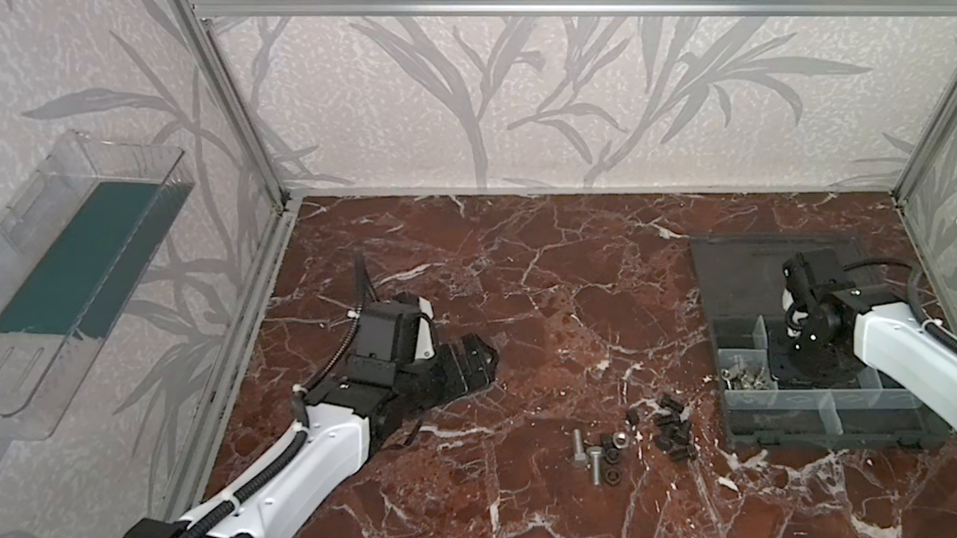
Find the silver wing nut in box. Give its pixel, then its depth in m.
(740, 376), 0.964 m
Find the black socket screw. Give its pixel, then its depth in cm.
(673, 428), 93.2 cm
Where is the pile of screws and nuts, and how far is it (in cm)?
(604, 466), 89.4 cm
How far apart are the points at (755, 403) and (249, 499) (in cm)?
69.2
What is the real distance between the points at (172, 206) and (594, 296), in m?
0.61
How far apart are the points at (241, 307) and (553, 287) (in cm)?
53.9
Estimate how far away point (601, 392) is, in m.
0.98
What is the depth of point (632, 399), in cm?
97.1
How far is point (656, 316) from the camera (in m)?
1.06
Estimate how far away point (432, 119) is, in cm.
115.5
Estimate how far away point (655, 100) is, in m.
1.13
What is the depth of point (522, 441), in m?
0.93
